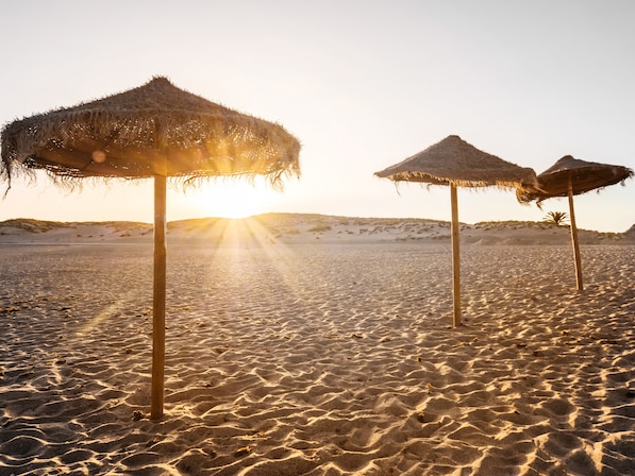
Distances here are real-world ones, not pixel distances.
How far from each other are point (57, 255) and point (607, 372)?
99.1 feet

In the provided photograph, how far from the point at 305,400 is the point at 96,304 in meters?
7.94

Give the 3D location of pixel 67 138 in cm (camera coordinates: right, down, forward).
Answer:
(-212, -84, 338)

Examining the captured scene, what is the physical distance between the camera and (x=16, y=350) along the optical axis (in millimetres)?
6163

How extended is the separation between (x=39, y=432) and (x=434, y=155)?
22.6 feet

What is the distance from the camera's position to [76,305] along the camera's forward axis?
9889mm

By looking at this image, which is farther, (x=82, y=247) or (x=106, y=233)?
(x=106, y=233)

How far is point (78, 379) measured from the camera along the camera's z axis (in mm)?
4956

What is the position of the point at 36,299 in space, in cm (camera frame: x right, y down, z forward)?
(-754, 164, 1068)

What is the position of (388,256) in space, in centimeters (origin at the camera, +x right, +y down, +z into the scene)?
(442, 116, 2490)

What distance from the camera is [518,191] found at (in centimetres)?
1051

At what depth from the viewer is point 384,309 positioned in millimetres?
9015

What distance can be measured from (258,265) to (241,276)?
197 inches

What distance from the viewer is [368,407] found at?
4161mm

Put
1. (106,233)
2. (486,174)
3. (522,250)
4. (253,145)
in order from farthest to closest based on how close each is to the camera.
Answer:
1. (106,233)
2. (522,250)
3. (486,174)
4. (253,145)

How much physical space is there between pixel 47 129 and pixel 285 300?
7774 mm

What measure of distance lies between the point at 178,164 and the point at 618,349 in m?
6.44

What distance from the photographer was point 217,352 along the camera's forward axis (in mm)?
6025

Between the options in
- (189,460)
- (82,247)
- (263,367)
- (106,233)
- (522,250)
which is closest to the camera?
(189,460)

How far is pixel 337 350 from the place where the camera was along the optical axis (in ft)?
20.0

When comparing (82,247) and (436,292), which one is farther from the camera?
(82,247)

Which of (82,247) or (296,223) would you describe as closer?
(82,247)

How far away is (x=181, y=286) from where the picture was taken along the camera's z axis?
43.5 feet
